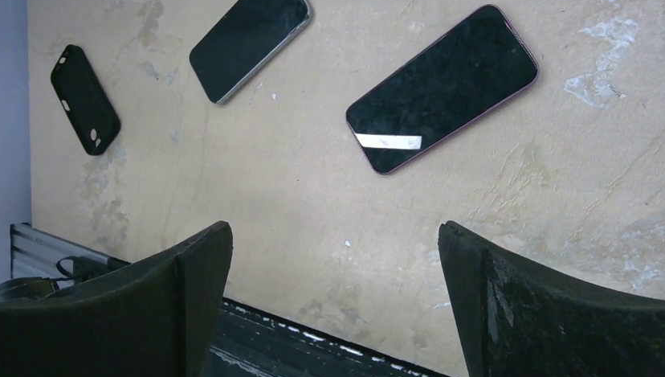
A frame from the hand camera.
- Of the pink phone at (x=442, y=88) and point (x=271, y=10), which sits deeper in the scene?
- point (x=271, y=10)
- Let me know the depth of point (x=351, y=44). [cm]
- about 31.5 centimetres
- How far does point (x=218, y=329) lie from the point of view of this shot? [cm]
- about 40.8 centimetres
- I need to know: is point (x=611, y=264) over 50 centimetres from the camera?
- no
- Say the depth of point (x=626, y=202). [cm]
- about 23.3 centimetres
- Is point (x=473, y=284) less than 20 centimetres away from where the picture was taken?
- yes
